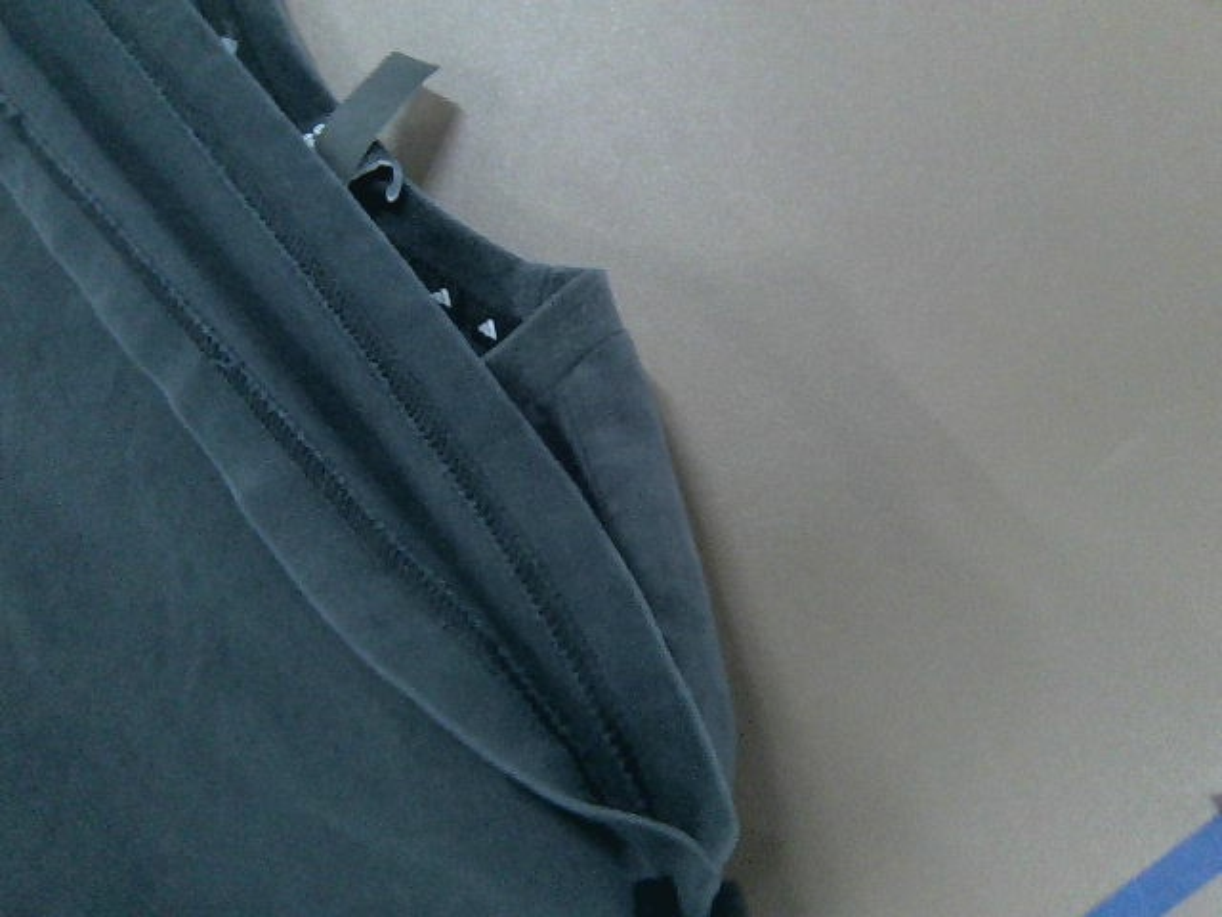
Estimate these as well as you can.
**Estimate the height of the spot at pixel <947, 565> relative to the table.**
Approximately 0 mm.

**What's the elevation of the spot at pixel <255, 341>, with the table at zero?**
Approximately 32 mm.

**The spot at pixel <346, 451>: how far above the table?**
Approximately 32 mm.

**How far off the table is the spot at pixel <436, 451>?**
Approximately 34 mm.

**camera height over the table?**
Approximately 222 mm.

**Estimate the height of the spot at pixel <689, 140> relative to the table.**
Approximately 0 mm.

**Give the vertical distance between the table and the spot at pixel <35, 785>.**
Approximately 22 mm.

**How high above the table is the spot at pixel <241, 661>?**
Approximately 21 mm.

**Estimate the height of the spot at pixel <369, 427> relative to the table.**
Approximately 33 mm.

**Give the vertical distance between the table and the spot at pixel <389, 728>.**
Approximately 27 mm.

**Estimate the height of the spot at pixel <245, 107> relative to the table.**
Approximately 28 mm.

